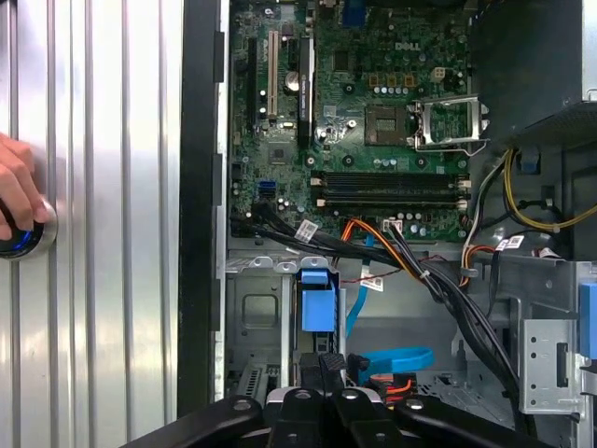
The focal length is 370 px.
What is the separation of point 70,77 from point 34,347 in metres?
0.289

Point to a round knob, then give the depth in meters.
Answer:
[27,236], 0.362 meters

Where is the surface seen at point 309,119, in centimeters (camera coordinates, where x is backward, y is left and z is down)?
(-30.9, -1.1, -9.1)

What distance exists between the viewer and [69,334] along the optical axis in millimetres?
389

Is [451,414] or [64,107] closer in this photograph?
[451,414]

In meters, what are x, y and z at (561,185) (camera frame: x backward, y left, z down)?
(-0.390, -0.282, -0.046)

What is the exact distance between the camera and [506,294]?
0.313 metres

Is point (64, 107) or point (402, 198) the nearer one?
point (402, 198)

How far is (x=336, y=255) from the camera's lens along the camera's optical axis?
1.049 ft

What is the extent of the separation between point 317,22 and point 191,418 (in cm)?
38.9

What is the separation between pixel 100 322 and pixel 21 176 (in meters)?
0.163

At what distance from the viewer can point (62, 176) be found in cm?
39.0

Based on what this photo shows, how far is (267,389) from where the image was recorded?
1.064 ft

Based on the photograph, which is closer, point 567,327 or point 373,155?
point 567,327

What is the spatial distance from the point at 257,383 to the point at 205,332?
0.471 feet

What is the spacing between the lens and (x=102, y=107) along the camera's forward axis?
0.391 m

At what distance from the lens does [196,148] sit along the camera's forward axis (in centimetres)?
21.9

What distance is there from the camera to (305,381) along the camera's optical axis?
145mm
